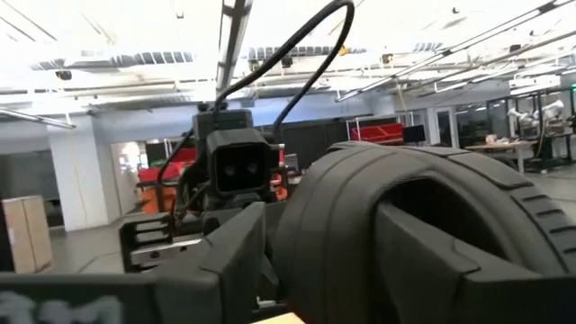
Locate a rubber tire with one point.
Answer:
(423, 171)

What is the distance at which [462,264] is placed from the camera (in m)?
0.061

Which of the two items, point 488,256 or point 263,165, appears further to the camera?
point 263,165

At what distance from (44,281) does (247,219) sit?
55 millimetres

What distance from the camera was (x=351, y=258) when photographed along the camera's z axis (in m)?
0.108

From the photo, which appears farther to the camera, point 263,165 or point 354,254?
point 263,165

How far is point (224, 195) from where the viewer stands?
237 millimetres

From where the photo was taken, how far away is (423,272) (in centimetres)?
7.1

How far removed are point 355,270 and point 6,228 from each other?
744mm

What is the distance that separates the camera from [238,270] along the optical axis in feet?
0.227

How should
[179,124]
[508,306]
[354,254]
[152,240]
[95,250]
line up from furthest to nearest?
[179,124], [95,250], [152,240], [354,254], [508,306]

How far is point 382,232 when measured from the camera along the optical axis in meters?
0.094

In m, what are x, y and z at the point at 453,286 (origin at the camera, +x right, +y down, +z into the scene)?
(0.034, 0.026, 0.061)

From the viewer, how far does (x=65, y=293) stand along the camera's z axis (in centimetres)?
3.5

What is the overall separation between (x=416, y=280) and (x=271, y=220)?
0.137 m

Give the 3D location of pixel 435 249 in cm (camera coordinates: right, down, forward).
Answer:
(3.4, 2.0, 6.7)

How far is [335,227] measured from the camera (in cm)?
11.5

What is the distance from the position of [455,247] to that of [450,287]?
0.036 feet
